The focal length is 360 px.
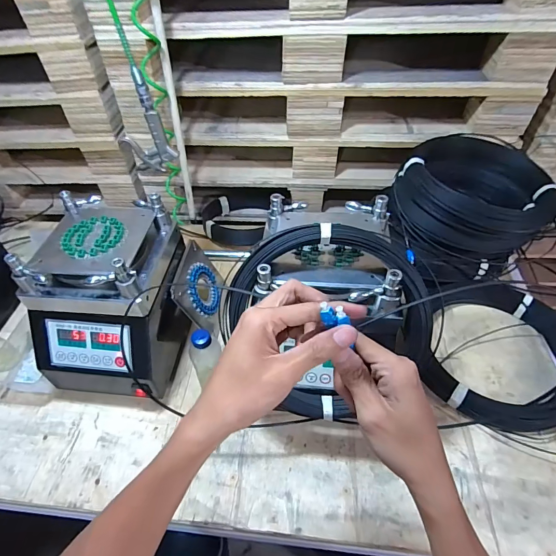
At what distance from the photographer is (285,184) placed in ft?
3.535

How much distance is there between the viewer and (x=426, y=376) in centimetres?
69.3

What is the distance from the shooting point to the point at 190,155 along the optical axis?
49.58 inches

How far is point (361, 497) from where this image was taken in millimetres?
560

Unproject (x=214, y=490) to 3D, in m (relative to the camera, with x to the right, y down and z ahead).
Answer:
(-0.107, 0.355, 0.569)

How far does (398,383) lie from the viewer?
0.895 feet

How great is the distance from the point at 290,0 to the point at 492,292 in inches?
30.04

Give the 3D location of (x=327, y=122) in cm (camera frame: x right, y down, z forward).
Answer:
(12.2, -39.6, 95.3)

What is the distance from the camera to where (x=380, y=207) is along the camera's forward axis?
61.4cm

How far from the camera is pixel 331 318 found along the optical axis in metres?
0.281

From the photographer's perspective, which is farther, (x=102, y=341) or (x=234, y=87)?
(x=234, y=87)

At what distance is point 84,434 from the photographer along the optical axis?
2.087ft

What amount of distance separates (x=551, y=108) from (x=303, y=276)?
84.4 cm

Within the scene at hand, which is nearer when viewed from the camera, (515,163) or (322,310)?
(322,310)

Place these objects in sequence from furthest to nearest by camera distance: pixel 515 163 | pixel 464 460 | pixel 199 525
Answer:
pixel 515 163, pixel 464 460, pixel 199 525

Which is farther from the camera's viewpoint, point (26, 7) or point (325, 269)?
point (26, 7)

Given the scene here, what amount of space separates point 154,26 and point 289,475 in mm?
945

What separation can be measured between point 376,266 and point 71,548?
1.554 feet

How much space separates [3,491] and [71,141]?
0.929 m

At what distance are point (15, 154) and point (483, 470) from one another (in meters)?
1.598

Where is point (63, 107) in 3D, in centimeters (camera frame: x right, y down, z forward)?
(-60.3, -47.2, 98.9)

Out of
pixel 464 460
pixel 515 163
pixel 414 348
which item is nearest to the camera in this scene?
pixel 464 460

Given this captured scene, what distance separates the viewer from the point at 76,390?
2.253 feet
